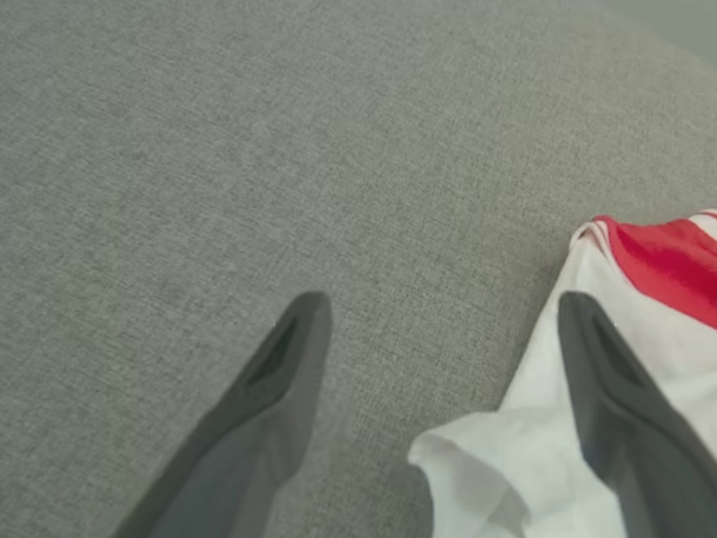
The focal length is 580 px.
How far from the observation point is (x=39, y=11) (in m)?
0.23

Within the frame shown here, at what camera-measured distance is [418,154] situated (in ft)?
0.75

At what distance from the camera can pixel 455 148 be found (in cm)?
23.3

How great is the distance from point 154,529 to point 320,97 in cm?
19.7

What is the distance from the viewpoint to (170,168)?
20.1cm

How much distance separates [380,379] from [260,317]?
0.04 meters

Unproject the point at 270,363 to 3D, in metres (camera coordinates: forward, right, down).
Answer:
(0.089, -0.013, 0.014)

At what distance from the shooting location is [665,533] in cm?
6.2

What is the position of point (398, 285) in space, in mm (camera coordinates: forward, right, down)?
(193, 13, 6)

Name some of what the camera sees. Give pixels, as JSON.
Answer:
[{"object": "sleeve", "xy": [522, 509]}]

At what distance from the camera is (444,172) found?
22.5 centimetres

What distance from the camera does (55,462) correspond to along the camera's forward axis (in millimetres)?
150

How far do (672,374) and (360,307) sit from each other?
98 millimetres

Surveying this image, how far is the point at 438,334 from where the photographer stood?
0.607ft

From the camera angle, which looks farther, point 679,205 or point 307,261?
point 679,205

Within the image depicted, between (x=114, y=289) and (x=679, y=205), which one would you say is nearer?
(x=114, y=289)

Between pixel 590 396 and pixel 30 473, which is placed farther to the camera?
pixel 30 473
